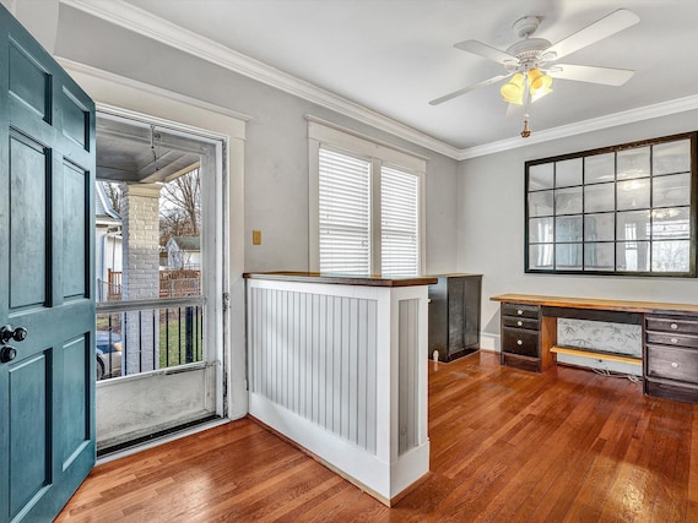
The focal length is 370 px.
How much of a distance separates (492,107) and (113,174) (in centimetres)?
334

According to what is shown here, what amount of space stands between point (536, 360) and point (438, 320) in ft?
3.58

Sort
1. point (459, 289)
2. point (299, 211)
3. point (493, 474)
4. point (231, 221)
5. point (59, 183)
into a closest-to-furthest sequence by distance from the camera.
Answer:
point (59, 183) < point (493, 474) < point (231, 221) < point (299, 211) < point (459, 289)

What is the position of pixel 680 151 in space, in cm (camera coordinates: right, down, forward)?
(321, -107, 354)

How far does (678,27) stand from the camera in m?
2.35

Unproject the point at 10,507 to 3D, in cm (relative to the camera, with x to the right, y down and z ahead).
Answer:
(-132, 96, 142)

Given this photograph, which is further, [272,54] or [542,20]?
[272,54]

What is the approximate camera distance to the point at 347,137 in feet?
11.7

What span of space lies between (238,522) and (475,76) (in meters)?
3.40

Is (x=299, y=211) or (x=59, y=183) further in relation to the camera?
(x=299, y=211)

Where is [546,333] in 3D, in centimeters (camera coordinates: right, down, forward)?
(216, 79, 400)

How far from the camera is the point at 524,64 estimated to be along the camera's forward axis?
2394 millimetres

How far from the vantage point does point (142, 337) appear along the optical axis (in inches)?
97.4

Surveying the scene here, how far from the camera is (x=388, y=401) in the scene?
5.96 ft

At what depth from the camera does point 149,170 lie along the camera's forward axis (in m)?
2.49

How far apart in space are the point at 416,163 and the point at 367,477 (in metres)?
3.50

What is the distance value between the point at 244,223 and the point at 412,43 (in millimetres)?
1755

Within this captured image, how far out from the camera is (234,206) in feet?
8.79

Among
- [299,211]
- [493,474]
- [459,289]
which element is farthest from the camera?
[459,289]

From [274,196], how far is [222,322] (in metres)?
1.07

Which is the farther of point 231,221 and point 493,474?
point 231,221

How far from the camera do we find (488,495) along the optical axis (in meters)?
1.88

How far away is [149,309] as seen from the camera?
2.48 meters
